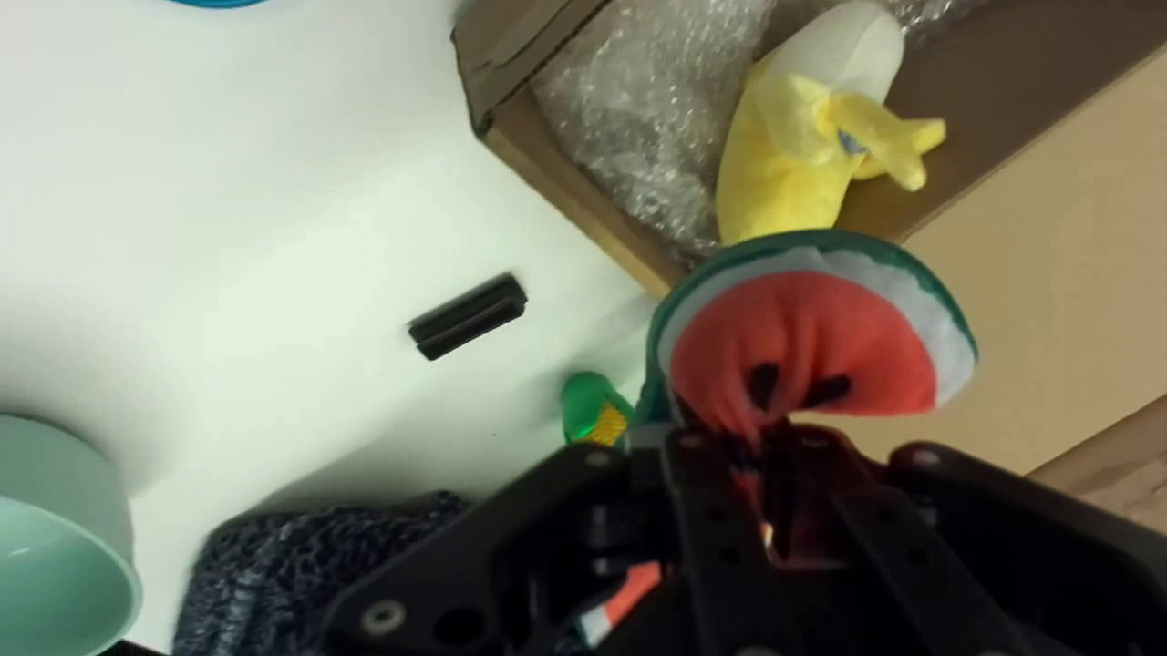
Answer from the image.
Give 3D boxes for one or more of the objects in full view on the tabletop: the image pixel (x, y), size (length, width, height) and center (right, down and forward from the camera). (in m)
1. black plastic clip: [500, 301], [0.068, 0.019, 0.018], [-0.065, -0.008, 0.384] m

